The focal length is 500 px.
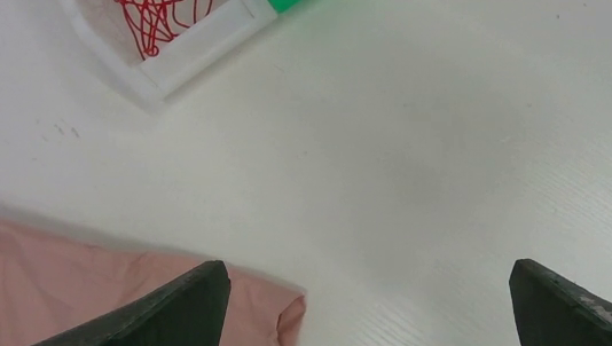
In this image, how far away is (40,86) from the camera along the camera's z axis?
0.466m

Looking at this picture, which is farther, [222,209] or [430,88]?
[222,209]

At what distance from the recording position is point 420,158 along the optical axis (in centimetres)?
36.2

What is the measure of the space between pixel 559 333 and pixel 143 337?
0.086m

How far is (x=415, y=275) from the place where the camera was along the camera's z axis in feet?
1.144

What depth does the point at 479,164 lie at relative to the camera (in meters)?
0.349

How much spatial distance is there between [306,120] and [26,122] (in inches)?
9.81

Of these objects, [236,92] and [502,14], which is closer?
[502,14]

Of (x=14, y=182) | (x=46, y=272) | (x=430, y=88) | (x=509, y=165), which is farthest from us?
(x=14, y=182)

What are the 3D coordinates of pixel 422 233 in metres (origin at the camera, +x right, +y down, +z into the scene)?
(0.085, 0.044, 0.352)

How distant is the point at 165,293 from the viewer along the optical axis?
116mm

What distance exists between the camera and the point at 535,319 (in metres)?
0.117

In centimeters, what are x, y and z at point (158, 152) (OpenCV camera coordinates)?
(-11.7, -1.5, 42.3)

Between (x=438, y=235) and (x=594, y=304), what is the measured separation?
25.7 cm

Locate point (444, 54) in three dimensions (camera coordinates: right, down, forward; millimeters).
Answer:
(105, -90, 370)

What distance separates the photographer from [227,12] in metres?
0.380

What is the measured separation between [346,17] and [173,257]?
22.9 centimetres

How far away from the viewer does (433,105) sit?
36.6cm

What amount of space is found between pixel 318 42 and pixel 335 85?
0.125ft

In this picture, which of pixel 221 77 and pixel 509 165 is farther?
pixel 221 77

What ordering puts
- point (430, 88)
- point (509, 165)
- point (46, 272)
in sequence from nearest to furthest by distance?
point (509, 165) < point (430, 88) < point (46, 272)

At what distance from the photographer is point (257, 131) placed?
1.320 ft

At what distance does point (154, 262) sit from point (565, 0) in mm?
365
